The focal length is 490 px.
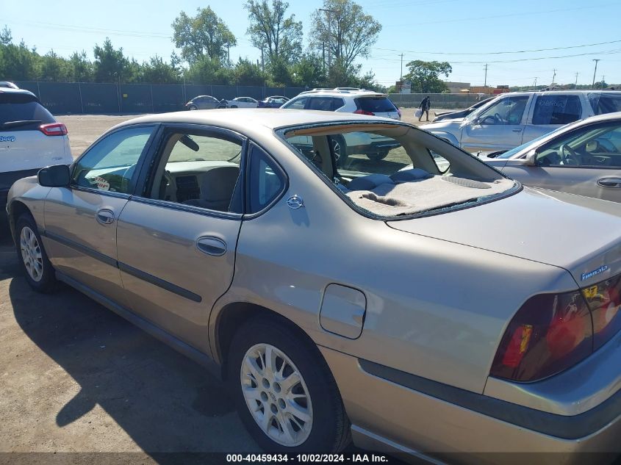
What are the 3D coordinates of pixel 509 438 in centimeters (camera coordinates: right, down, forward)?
(66, 68, 161)

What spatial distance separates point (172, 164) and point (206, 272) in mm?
1812

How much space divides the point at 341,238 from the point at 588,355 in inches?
39.2

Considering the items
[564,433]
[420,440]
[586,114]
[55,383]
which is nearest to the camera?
[564,433]

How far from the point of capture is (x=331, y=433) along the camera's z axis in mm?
2117

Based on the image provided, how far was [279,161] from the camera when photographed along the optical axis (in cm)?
240

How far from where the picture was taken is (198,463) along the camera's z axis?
2.46m

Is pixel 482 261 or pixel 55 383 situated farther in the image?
pixel 55 383

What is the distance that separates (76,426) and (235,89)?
53.4m

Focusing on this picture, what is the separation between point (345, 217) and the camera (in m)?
2.09

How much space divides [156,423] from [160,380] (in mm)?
457

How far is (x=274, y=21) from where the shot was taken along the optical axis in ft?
247

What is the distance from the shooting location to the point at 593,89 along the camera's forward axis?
8.29 metres

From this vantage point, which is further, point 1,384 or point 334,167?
point 334,167

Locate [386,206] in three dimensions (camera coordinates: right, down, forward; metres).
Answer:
(0.36, -0.12, 2.30)

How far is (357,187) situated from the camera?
9.11 ft

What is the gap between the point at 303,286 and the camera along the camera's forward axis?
2.06 metres

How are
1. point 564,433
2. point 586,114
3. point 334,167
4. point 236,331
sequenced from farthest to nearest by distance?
point 586,114 → point 334,167 → point 236,331 → point 564,433

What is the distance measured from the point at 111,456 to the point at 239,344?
0.90m

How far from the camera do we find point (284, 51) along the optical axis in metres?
75.4

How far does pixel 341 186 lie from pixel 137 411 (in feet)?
5.81

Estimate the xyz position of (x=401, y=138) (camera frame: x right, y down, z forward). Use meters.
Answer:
(0.67, -0.69, 3.60)

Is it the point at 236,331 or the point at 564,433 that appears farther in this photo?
the point at 236,331
